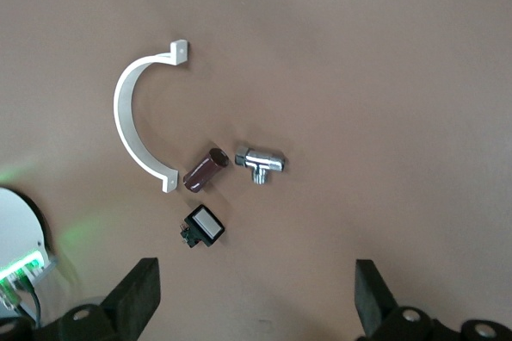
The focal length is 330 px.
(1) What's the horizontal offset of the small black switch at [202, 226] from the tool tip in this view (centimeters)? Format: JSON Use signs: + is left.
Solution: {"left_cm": 9.0}
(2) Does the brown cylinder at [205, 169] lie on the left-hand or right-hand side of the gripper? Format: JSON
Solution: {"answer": "left"}
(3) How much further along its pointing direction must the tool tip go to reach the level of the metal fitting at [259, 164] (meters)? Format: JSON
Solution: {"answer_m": 0.233}
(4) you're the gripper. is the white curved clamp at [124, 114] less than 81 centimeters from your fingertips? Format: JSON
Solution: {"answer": true}
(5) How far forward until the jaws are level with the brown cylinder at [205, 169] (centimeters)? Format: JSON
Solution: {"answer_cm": 25.1}
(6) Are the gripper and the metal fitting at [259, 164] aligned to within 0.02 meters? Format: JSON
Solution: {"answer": false}
